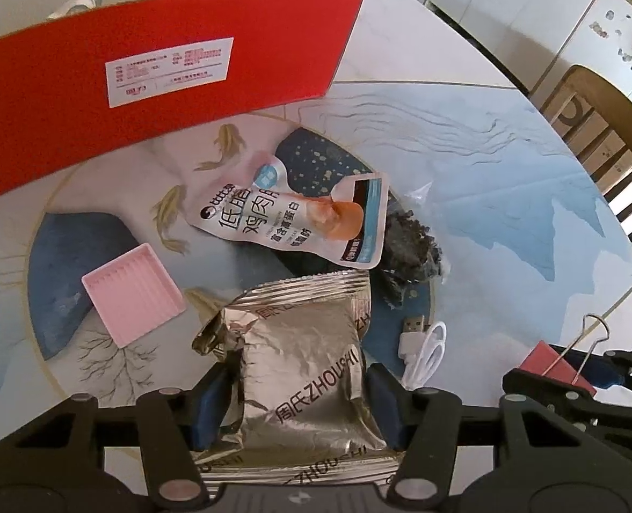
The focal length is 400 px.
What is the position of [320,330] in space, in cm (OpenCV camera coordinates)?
(0.2, 2.6, 14.0)

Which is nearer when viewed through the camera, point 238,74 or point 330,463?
point 330,463

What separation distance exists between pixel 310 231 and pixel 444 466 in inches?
6.84

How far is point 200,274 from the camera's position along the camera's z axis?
0.214 meters

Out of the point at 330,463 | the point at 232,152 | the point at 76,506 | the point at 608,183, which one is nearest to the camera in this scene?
the point at 76,506

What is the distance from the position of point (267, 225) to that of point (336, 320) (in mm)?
98

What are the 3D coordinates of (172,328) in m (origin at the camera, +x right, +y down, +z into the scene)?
(-0.073, 0.036, 0.194)

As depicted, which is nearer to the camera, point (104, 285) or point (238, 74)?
point (104, 285)

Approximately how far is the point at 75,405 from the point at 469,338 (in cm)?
22.2

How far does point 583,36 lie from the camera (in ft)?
4.629

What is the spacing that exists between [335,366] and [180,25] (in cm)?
19.4

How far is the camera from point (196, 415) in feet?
0.298

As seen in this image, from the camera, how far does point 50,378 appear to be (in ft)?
0.529

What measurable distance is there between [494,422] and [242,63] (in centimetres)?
24.8

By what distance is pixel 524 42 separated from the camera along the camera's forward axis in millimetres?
1739

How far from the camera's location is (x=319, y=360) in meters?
0.133

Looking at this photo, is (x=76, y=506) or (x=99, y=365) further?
(x=99, y=365)

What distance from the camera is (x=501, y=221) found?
305 millimetres

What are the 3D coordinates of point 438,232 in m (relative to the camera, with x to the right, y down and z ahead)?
(0.087, -0.017, 0.276)

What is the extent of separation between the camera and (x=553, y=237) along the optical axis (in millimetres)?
317

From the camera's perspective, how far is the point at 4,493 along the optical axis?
0.142 feet

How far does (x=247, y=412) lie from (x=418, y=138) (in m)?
0.282

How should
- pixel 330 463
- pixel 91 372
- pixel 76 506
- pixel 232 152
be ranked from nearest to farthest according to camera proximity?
pixel 76 506, pixel 330 463, pixel 91 372, pixel 232 152
